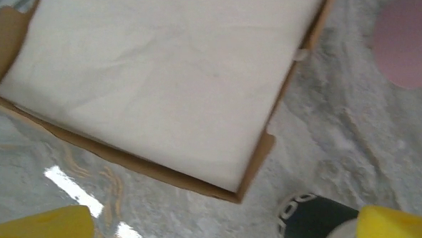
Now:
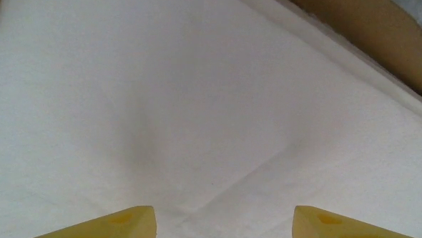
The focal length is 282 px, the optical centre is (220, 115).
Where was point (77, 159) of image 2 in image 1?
out of view
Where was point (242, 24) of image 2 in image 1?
out of view
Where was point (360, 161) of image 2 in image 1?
out of view
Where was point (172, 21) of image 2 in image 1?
out of view
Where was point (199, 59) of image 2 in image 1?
out of view
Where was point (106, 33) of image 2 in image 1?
out of view
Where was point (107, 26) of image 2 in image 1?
out of view
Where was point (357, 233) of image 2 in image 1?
on the gripper
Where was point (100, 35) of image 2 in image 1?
out of view
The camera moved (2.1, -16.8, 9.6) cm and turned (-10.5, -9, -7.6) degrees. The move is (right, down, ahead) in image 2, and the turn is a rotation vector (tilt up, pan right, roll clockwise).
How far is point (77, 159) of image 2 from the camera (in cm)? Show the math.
In image 1: out of view, so can't triangulate
Depth ≈ 10.4 cm
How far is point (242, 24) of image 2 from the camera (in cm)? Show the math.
In image 1: out of view, so can't triangulate
Depth ≈ 9.2 cm
